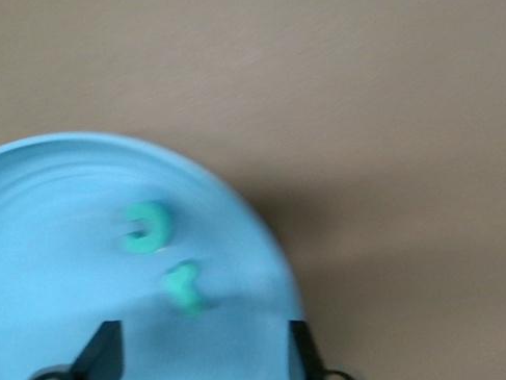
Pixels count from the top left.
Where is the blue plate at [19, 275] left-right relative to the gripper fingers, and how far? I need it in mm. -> Left by 96 millimeters.
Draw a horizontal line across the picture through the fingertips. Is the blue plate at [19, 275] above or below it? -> Above.
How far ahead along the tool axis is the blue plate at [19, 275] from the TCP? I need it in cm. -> 4.0 centimeters.
